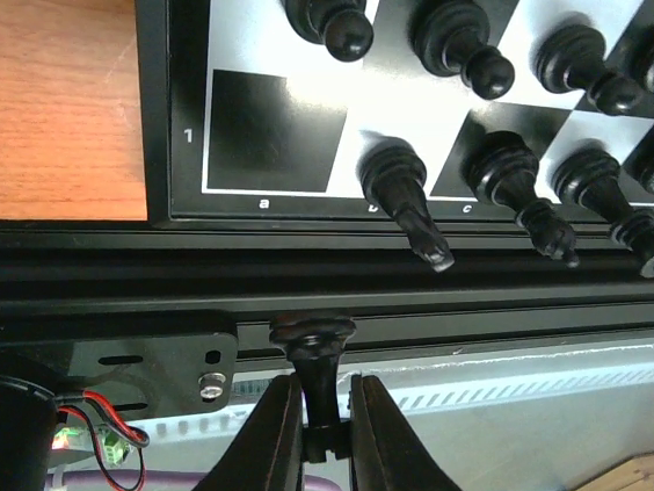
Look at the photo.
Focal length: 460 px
**Question:** Which has the larger distance to the camera, the black rail at pixel (537, 295) or point (139, 325)? Format: JSON
**Answer:** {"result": "black rail at pixel (537, 295)"}

